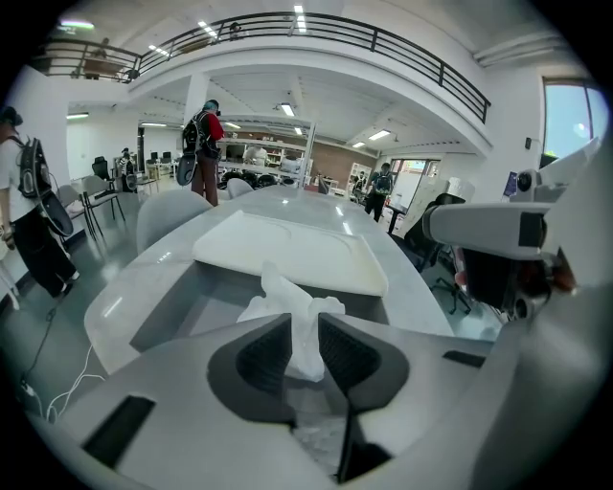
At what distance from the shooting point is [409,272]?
14.00 inches

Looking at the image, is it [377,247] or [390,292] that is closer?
[390,292]

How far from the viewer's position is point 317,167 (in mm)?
4907

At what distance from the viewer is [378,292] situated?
0.525ft

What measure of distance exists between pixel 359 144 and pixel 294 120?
3944 mm

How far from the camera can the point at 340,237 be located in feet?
0.859

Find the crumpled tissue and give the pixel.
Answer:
(298,308)

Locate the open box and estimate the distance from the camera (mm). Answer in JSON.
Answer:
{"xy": [177, 304], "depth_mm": 125}

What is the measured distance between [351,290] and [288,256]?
0.089 m

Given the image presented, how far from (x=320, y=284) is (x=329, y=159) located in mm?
5696

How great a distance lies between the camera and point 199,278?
0.162m

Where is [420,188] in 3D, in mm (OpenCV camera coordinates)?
(2946, -1467, 3027)

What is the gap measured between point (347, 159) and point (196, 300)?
19.277ft

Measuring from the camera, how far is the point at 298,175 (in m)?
2.174

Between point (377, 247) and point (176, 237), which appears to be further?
point (377, 247)

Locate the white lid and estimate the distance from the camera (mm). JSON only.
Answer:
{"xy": [288, 251], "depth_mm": 198}

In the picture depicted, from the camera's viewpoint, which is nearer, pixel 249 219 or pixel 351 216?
pixel 249 219

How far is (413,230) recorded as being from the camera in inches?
54.24

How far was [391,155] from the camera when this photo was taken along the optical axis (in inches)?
179.08

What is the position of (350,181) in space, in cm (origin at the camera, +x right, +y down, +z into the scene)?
(159.7, -235.0, 498.2)
